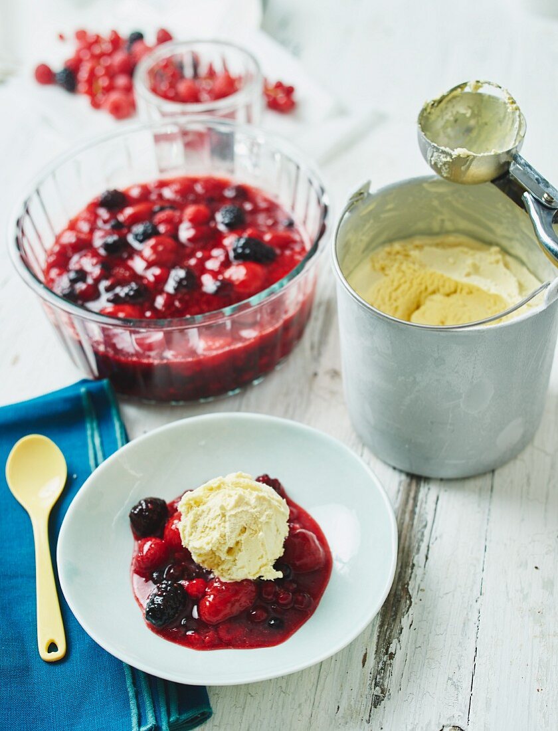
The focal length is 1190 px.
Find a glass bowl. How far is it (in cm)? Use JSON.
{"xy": [195, 336], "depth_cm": 73.8}
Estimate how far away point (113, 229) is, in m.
0.825
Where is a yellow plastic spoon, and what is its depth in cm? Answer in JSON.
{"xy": [38, 500], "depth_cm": 70.7}
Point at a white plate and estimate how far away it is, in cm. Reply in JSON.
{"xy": [192, 466], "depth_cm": 71.2}
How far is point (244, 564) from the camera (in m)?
0.638
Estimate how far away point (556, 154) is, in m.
0.906
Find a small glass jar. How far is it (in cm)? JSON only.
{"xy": [196, 68], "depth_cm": 98.2}
